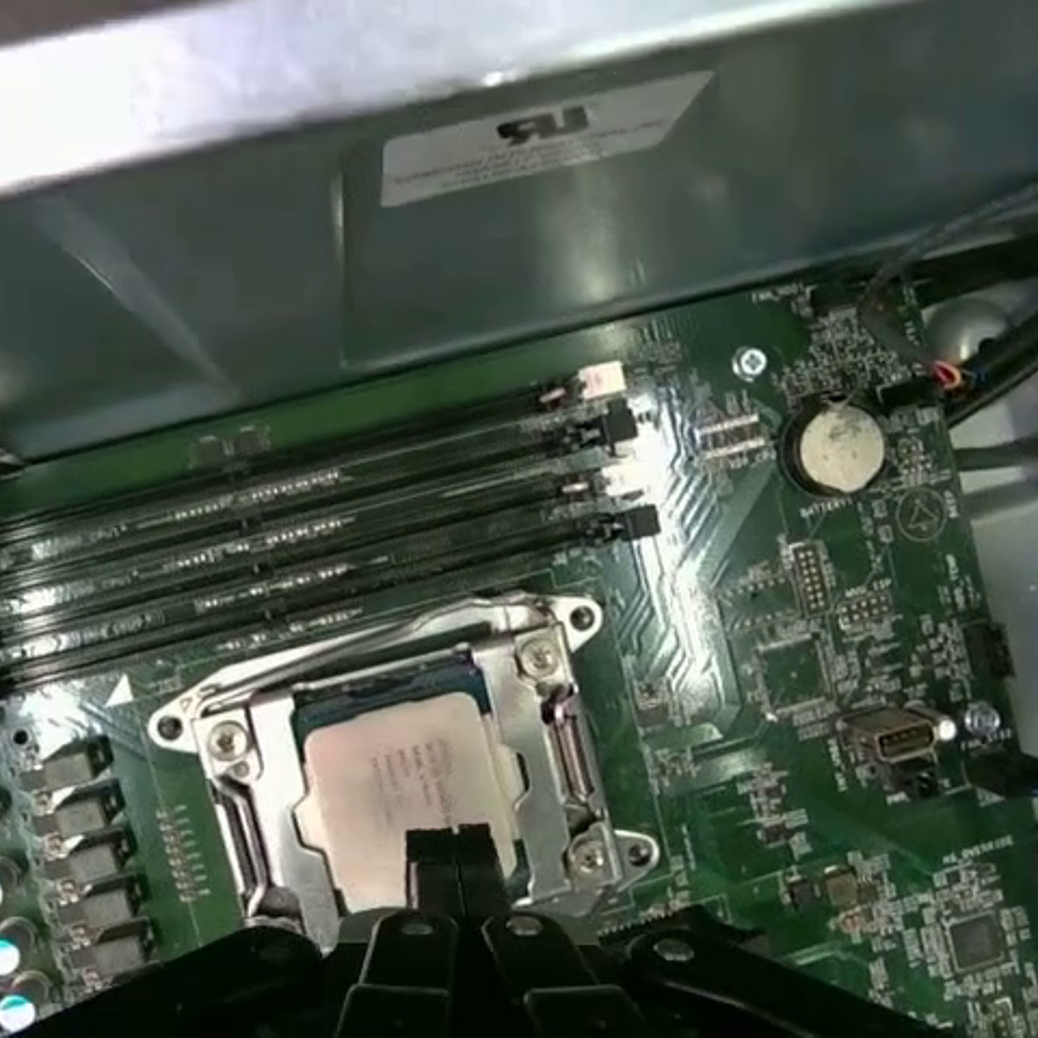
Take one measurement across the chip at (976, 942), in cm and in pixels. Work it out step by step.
True size ≈ 1.3 cm
Opposite edges: (952, 948), (1003, 936)
Size in the image = √((1003 - 952)² + (948 - 936)²) = 52 px
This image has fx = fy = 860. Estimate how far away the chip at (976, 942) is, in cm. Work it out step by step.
Distance = focal length × true size / size in the image = 860 × 1.3 / 52 = 21.5 cm
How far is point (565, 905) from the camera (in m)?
0.192
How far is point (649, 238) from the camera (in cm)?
13.1
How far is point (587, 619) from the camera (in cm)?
19.3
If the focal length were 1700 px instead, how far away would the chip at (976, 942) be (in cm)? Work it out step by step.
Distance = focal length × true size / size in the image = 1700 × 1.3 / 52 = 42.5 cm
